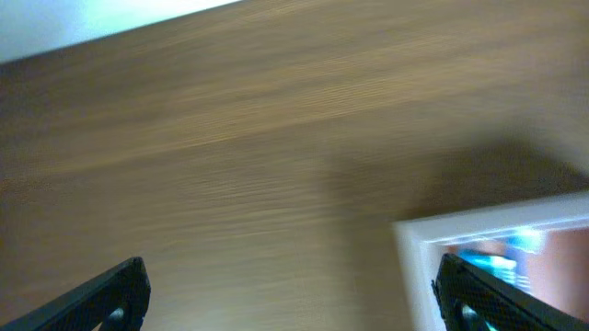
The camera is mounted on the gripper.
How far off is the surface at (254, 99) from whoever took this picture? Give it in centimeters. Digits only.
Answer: 32.1
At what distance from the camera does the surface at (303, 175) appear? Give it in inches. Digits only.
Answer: 12.2
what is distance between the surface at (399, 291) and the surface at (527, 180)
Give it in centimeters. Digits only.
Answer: 16.1
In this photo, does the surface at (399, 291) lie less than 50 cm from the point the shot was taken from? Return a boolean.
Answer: true
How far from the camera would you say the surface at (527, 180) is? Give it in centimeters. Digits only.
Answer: 27.9
